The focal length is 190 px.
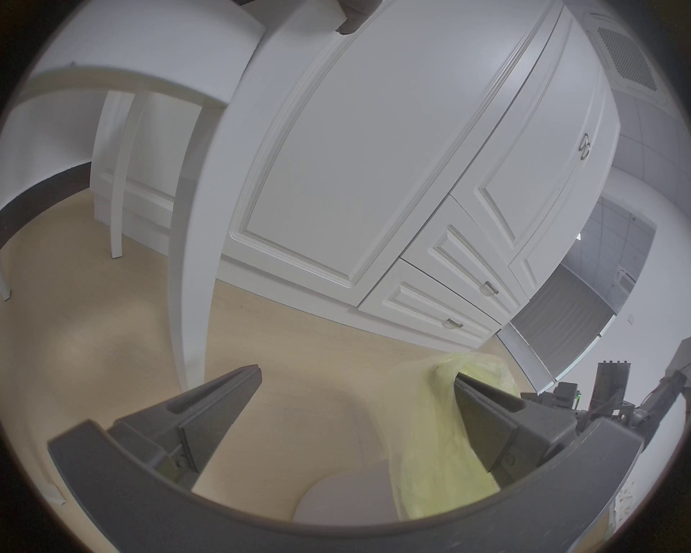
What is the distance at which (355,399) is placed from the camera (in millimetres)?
372

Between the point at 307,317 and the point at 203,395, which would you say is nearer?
the point at 203,395

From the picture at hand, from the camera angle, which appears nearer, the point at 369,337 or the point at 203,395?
the point at 203,395

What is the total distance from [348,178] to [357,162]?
0.033m

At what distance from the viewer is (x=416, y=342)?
0.680m

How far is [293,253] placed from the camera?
0.392m

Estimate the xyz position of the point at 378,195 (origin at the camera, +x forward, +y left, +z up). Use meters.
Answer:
(0.340, -0.067, 0.158)

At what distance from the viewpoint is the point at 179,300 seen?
9.5cm

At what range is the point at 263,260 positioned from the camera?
385 millimetres

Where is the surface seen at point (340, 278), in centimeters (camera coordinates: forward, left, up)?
(44.6, 1.0, -0.3)

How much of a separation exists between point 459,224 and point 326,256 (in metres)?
0.327

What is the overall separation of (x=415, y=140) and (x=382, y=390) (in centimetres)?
56.4

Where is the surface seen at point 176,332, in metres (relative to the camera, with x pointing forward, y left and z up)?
(0.111, 0.131, -0.043)

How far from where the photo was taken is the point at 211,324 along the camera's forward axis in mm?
318

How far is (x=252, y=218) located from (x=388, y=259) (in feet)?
1.004

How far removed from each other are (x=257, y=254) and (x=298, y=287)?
0.127m

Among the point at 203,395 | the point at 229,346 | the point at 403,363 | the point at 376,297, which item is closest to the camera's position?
the point at 203,395

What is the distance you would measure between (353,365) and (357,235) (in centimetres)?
32.0

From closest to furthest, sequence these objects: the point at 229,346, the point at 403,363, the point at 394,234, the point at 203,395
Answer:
the point at 203,395 → the point at 229,346 → the point at 394,234 → the point at 403,363

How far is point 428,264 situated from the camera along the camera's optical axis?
17.85 inches

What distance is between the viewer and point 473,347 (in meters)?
0.811

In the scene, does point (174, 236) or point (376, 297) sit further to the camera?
point (376, 297)

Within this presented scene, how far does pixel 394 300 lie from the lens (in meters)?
0.512
